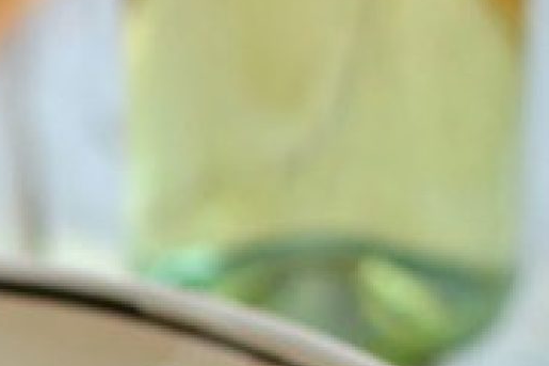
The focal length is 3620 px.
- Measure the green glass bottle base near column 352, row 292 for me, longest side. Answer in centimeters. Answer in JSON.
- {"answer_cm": 7}
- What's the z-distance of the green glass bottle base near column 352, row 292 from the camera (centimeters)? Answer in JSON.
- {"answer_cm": 70}
